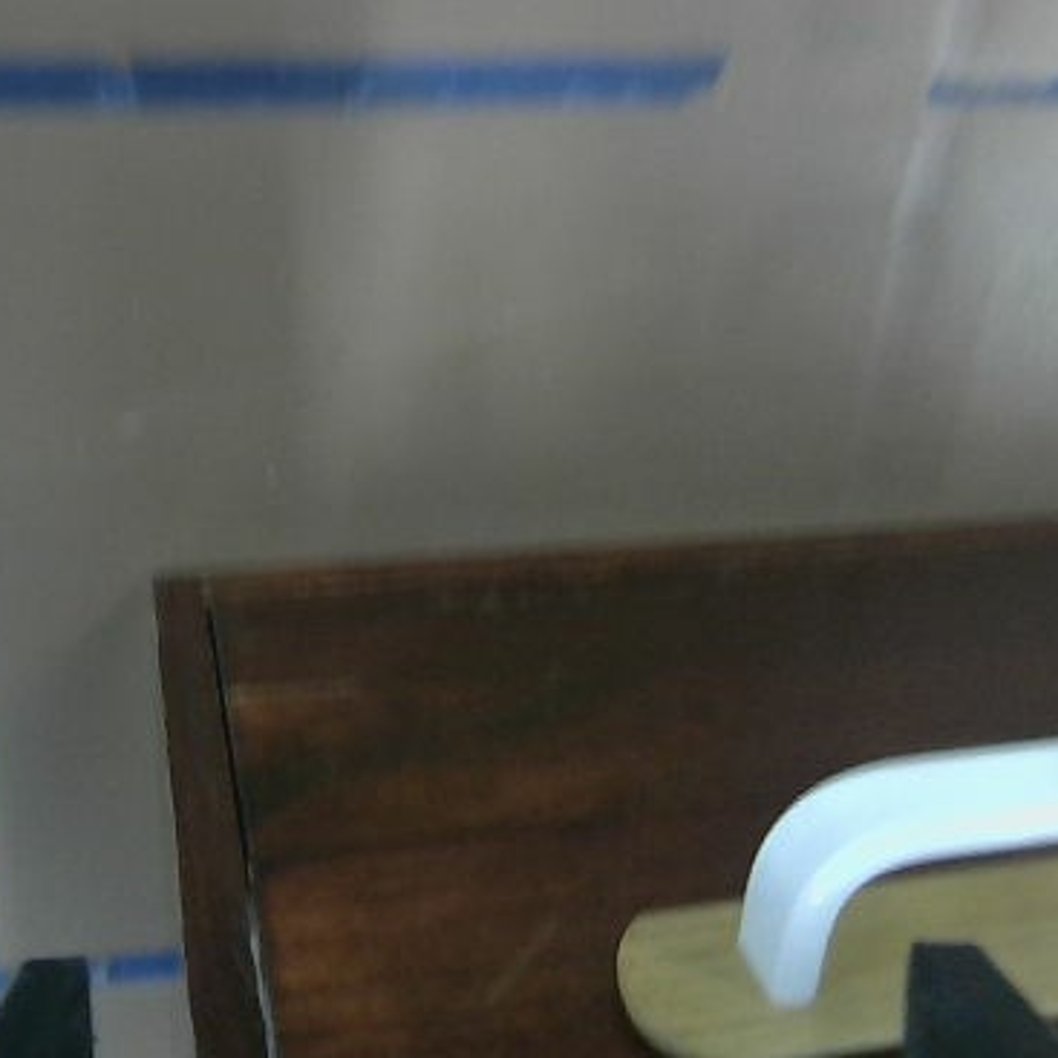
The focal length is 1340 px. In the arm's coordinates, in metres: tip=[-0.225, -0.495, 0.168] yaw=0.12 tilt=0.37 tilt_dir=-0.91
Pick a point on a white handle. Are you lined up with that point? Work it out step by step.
White handle: at (990, 799)
Spot straight below the gripper: (295, 453)
Error right in the image ≈ 0.094 m
Error up in the image ≈ -0.014 m
Image right, in the arm's axes = (cos(yaw), sin(yaw)) = (cos(0.12), sin(0.12)) = (0.993, 0.120)
Image up, in the arm's axes = (-sin(yaw), cos(yaw)) = (-0.120, 0.993)
Move = error right · image right + error up · image up = 0.094 · (0.993, 0.120) + (-0.014) · (-0.120, 0.993) = (0.095, -0.003) m
Goal = tip + move = (-0.225, -0.495) + (0.095, -0.003) = (-0.130, -0.498) m
Length of the move = √(0.095² + (-0.003)²) = 0.095 m
Lined up (within 0.02 m)? 0.095 ≥ 0.02, so no
